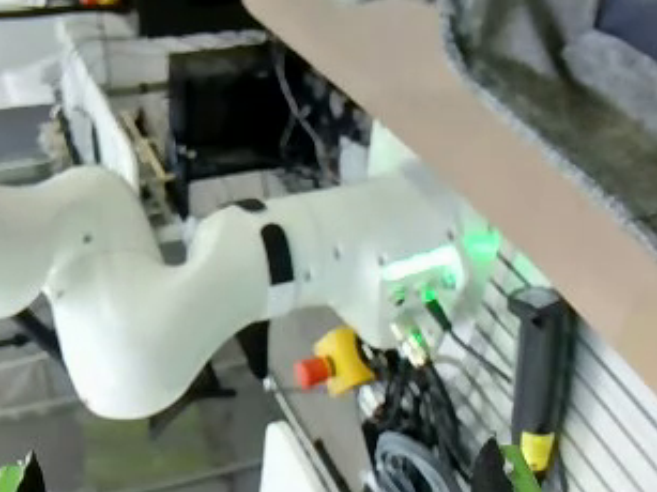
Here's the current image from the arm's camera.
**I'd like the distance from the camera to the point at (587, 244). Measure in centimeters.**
From where the picture was taken, the point at (587, 244) is about 41.8 cm away.

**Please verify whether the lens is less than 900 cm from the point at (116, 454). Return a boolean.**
true

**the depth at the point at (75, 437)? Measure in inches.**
The point at (75, 437) lies at roughly 139.9 in from the camera.

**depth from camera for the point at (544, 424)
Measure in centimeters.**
In this image, the depth of the point at (544, 424) is roughly 66.0 cm.

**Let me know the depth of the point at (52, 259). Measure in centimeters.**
The distance from the camera to the point at (52, 259) is 60.2 cm.

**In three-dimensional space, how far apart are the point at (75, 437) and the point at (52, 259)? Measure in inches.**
The distance of the point at (75, 437) from the point at (52, 259) is about 127.5 in.

